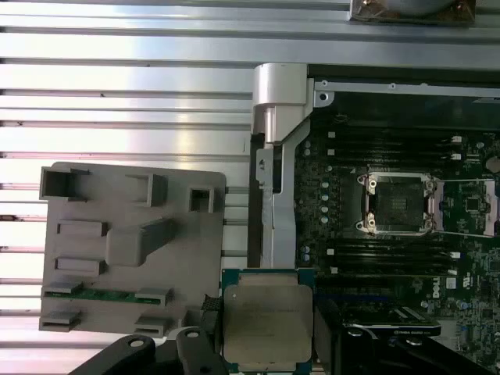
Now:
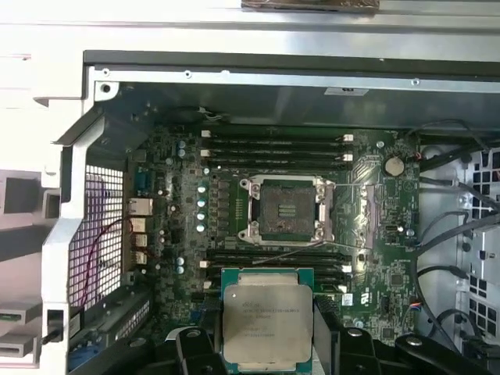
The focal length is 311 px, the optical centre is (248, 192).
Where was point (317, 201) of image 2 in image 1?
[425, 196]
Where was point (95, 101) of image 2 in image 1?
[314, 108]
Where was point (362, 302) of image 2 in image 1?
[464, 286]
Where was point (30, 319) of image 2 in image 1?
[166, 303]
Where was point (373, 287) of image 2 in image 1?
[474, 272]
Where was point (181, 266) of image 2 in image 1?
[307, 253]
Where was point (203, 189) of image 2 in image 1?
[327, 184]
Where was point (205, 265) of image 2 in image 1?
[332, 252]
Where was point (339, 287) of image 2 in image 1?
[449, 271]
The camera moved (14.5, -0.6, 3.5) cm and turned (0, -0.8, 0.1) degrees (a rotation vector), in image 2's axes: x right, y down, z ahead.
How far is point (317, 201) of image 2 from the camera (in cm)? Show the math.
In image 1: (425, 196)
Lens distortion: small
With the camera's turn undone = (425, 196) rotated by (0, 0.8, -0.1) degrees = (431, 196)
Parallax in x = 431 − 317 = 114 px
Pixels from centre = 431 − 248 = 183 px
Depth = (focal length × move right − pixels from centre × move ahead) ÷ parallax = (311 × 14.5 − 183 × 3.5) ÷ 114 = (4509.5 − 640.5) ÷ 114 = 3869 ÷ 114 = 33.9 cm
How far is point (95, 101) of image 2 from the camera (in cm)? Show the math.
In image 1: (314, 108)
Lens distortion: small
With the camera's turn undone = (314, 108) rotated by (0, 0.8, -0.1) degrees = (318, 108)
Parallax in x = 318 − 95 = 223 px
Pixels from centre = 318 − 248 = 70 px
Depth = (focal length × move right − pixels from centre × move ahead) ÷ parallax = (311 × 14.5 − 70 × 3.5) ÷ 223 = (4509.5 − 245) ÷ 223 = 4264.5 ÷ 223 = 19.1 cm
